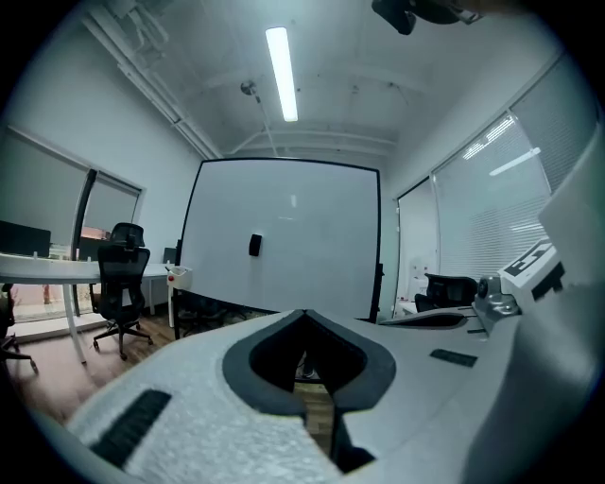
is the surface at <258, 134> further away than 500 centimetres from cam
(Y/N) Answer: N
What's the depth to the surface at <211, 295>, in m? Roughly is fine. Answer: around 0.70 metres
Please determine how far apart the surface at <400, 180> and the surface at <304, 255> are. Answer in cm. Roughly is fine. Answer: around 249 centimetres
